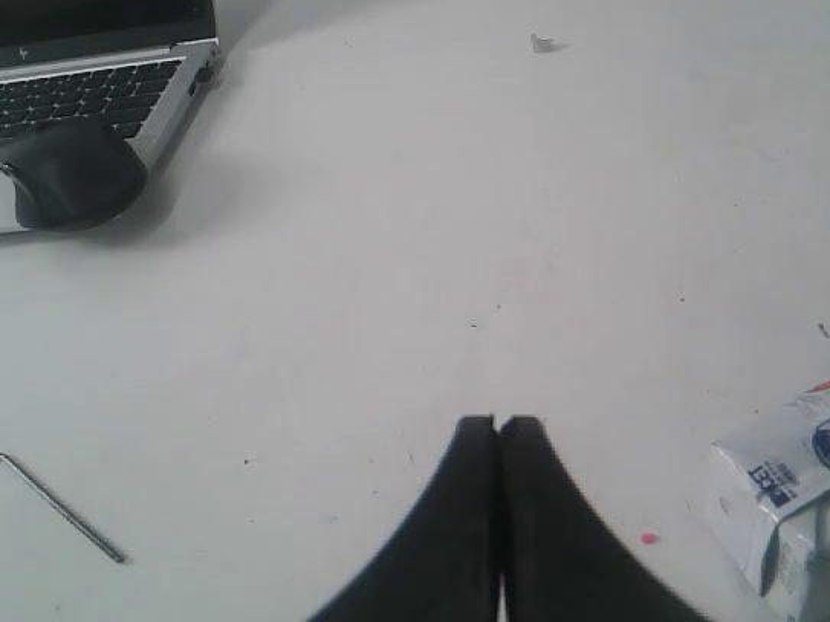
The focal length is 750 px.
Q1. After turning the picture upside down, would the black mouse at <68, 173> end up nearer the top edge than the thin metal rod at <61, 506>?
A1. No.

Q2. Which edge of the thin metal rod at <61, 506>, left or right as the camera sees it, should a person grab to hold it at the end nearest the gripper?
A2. Right.

